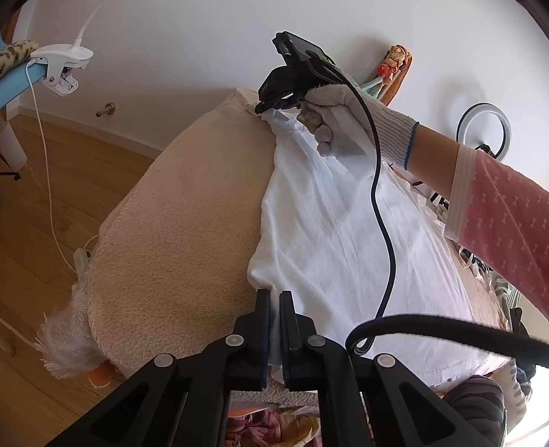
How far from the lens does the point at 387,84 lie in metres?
0.462

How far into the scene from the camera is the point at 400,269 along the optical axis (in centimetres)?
22.7

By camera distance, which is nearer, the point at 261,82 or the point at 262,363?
the point at 262,363

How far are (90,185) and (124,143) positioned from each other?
228mm

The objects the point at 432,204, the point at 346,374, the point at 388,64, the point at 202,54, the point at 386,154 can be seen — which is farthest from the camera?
the point at 432,204

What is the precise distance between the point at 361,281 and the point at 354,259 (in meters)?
0.022

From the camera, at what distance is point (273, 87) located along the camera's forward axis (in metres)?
0.261

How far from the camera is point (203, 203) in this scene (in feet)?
0.561

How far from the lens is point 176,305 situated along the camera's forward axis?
11.2 centimetres

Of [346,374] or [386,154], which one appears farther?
[386,154]

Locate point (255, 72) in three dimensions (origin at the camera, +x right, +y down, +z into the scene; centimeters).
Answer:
(-5.0, -41.5, 52.3)

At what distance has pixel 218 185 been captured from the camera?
19.4 cm

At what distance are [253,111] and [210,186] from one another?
0.792 feet

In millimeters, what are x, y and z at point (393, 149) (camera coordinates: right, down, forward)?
(131, -82, 216)

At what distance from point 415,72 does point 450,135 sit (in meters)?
0.255

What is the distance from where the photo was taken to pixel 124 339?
0.282ft

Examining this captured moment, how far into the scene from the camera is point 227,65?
1.659 ft

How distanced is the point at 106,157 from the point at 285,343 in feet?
2.737

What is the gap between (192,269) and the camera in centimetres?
13.1

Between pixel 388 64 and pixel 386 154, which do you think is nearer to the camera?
pixel 386 154

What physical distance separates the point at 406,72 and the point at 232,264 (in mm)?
659

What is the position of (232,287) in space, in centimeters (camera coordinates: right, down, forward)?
(-2.6, 3.9, 13.6)

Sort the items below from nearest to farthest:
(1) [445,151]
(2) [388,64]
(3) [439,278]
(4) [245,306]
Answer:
1. (4) [245,306]
2. (1) [445,151]
3. (3) [439,278]
4. (2) [388,64]
